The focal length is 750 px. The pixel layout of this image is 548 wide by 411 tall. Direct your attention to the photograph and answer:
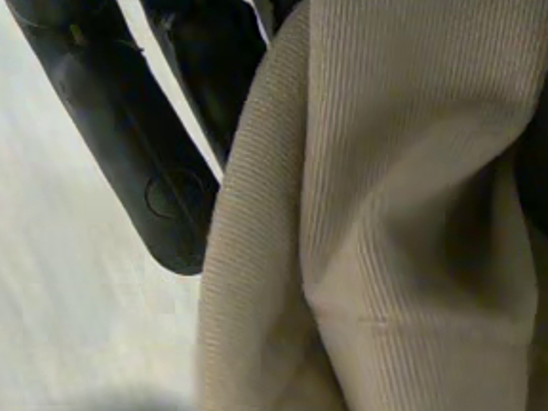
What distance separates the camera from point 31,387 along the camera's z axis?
64.3cm

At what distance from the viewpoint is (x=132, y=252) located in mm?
663

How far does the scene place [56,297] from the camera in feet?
2.133

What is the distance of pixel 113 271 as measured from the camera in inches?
25.98

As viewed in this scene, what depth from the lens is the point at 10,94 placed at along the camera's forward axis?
2.140 ft

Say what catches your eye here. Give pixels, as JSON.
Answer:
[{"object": "cloth", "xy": [408, 370]}]

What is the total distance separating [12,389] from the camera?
64.0cm
